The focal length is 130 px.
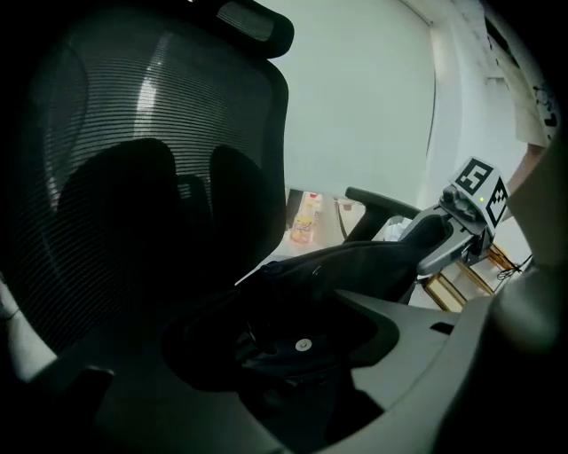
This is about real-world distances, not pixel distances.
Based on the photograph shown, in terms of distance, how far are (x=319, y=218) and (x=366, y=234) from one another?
0.386m

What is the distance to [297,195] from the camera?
69.4cm

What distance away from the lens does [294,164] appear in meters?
0.618

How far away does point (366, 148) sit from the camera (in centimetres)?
60.4

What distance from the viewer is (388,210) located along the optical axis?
0.903 feet

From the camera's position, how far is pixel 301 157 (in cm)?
60.7

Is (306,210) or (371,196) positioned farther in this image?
(306,210)

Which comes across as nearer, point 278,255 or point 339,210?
point 278,255

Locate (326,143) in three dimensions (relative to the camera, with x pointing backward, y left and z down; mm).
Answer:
(-586, -208, -409)

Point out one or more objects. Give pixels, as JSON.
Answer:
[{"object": "silver snap", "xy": [303, 345]}]

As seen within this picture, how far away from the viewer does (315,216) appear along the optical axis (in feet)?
2.199

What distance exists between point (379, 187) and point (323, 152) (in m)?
0.419

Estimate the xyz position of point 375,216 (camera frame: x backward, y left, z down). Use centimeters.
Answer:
(-29.9, -23.0, -2.3)

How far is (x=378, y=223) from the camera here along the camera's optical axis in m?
0.302

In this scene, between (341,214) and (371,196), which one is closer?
(371,196)

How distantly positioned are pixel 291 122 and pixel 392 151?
24.38 inches

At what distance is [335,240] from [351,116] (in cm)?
67.4

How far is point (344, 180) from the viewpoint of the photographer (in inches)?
26.45
